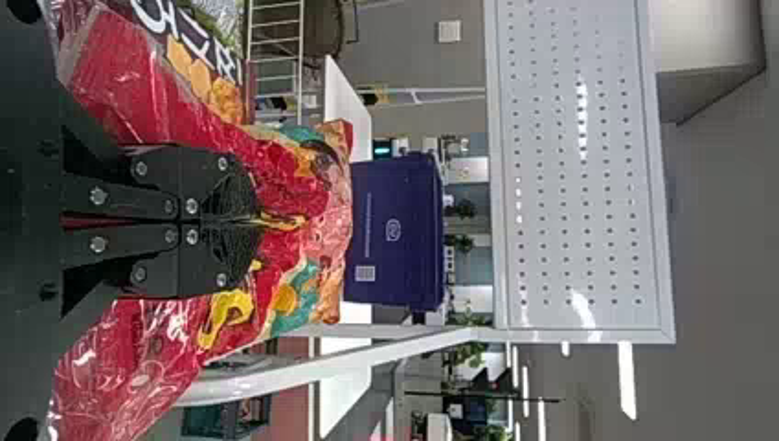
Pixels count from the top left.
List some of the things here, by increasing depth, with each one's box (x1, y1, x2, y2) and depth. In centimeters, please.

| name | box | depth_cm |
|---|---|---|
| green plant | [175, 0, 241, 53] | 42.7 |
| white perforated metal panel | [485, 0, 674, 342] | 46.9 |
| blue plastic box | [344, 154, 445, 311] | 134.4 |

